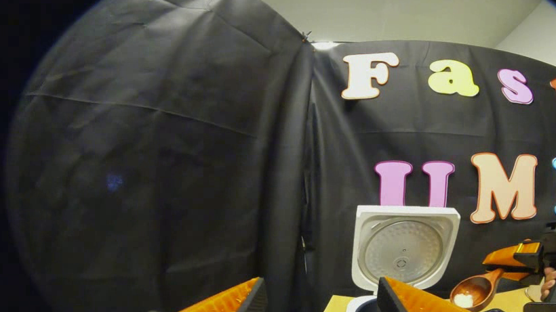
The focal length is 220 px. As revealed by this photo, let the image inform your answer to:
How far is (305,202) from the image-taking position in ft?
2.735

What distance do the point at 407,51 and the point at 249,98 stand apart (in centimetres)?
80.2

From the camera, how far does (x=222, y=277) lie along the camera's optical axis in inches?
18.27

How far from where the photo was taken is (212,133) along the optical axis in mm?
524

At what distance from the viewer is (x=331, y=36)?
1065 mm

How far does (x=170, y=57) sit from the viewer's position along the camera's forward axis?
41.8 centimetres

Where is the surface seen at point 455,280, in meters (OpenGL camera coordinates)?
(0.651, -0.523, -0.474)

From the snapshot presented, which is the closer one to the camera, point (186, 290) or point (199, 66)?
point (186, 290)

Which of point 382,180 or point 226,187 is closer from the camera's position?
point 226,187

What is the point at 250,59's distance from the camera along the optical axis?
2.159ft

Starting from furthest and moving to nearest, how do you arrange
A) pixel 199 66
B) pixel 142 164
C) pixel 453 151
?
pixel 453 151 → pixel 199 66 → pixel 142 164

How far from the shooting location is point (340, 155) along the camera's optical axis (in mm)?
846

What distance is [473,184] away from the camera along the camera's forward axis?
530 millimetres

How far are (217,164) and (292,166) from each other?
33.3 centimetres

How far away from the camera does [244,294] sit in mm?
111

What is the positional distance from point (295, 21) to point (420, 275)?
1.484 meters

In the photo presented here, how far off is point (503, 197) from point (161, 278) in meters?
1.078

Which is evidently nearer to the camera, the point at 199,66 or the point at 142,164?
the point at 142,164

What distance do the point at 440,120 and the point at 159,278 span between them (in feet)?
3.406

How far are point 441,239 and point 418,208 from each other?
0.330ft

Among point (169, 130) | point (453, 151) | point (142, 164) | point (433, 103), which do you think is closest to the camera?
point (142, 164)

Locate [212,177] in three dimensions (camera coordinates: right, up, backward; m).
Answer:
(-0.160, -0.055, -0.509)

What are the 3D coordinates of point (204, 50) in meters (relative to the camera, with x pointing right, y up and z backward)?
(-0.210, 0.323, -0.497)
